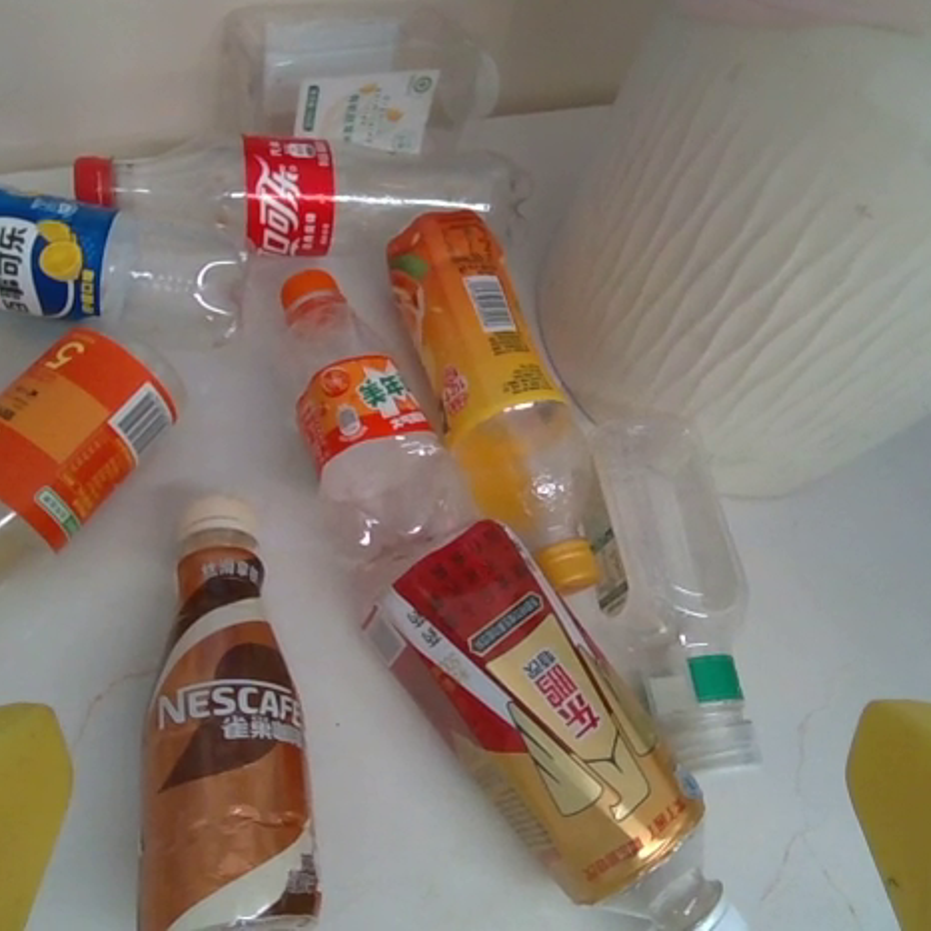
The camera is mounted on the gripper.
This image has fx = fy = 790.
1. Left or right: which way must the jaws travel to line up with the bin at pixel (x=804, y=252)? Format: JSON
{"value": "right"}
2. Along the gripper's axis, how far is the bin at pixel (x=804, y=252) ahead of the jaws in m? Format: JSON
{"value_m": 0.231}
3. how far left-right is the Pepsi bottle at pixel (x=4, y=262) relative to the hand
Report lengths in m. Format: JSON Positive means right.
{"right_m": -0.195}
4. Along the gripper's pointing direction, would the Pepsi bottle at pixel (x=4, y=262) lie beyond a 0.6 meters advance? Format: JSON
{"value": false}
